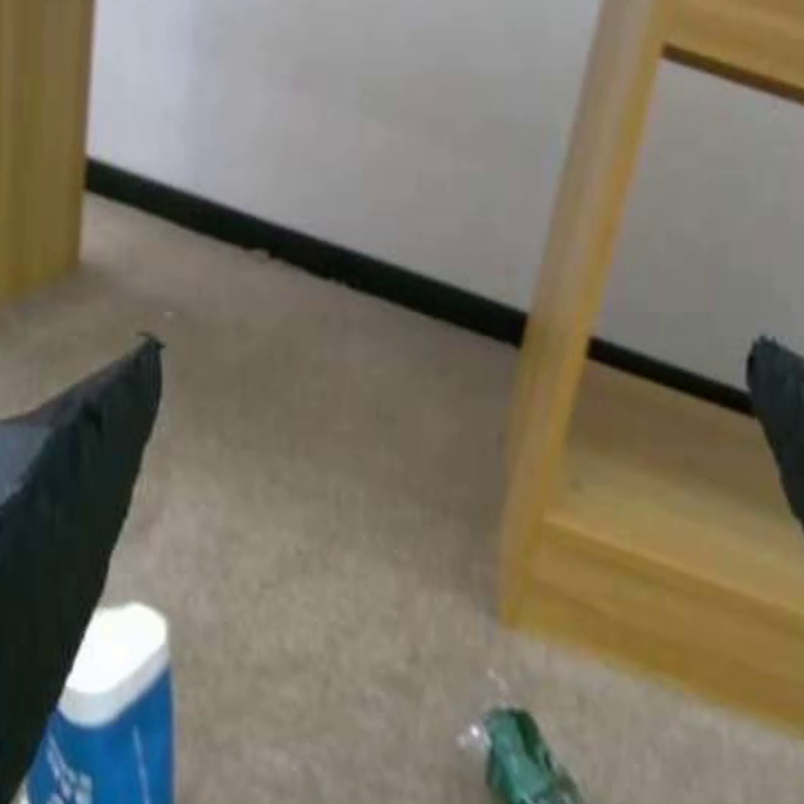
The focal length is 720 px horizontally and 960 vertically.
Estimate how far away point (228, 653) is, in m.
0.563
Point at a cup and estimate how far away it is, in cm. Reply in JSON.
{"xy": [100, 742], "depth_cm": 35.6}
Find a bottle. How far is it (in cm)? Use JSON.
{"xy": [526, 775], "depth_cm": 46.9}
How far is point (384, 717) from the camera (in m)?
0.552
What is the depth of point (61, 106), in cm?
103.0
